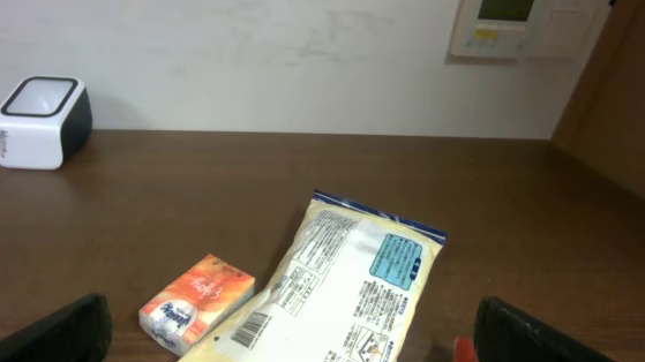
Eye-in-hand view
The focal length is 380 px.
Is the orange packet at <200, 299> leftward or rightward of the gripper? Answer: Left
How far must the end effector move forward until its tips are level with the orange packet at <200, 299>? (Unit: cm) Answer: About 14.3 cm
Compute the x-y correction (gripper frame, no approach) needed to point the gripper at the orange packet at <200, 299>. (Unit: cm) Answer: Left: 6.8 cm; down: 12.6 cm
